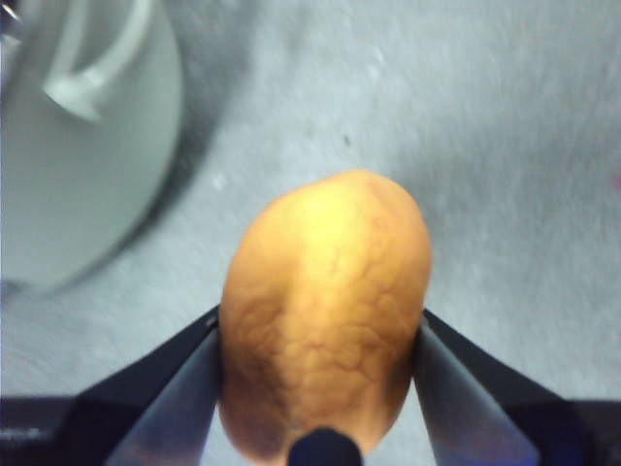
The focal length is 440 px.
The range from the camera to the potato at <325, 311> is 93 millimeters.
The estimated depth of the spot at <135, 93> from the camera is 216 millimeters.
Weighing the spot at <405, 448> against the spot at <170, 407> for camera distance, the nearer is the spot at <170, 407>.
Between the spot at <62, 311> and the spot at <558, 245>, the lens is nearest to the spot at <558, 245>.
From the viewpoint of this photo, the spot at <80, 269> is 253 millimeters away.
A string stretched from the spot at <558, 245> to the potato at <325, 311> would measure 210 millimeters.
